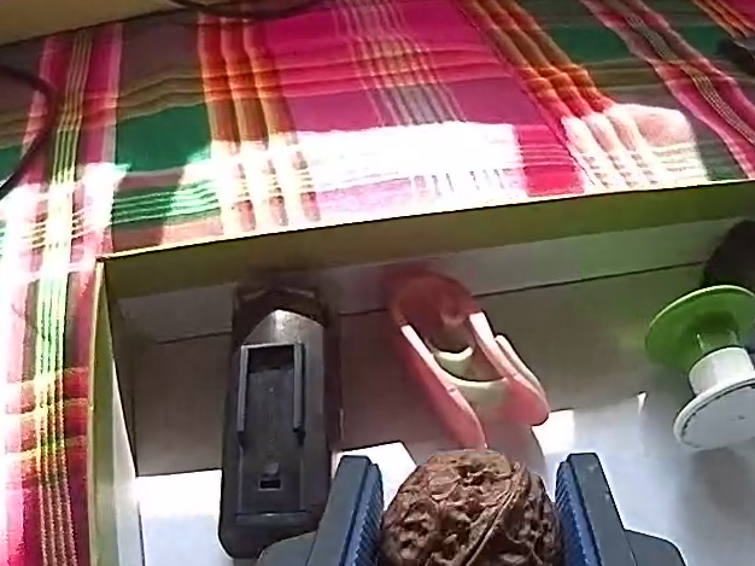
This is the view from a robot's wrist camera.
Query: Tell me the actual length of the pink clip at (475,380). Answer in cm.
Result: ~4.5 cm
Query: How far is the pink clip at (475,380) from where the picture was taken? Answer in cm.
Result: ~18.3 cm
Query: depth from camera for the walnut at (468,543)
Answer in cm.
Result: ~10.3 cm
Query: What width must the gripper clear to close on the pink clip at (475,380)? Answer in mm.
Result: ~23 mm
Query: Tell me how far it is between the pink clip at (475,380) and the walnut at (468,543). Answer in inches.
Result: ~3.2 in
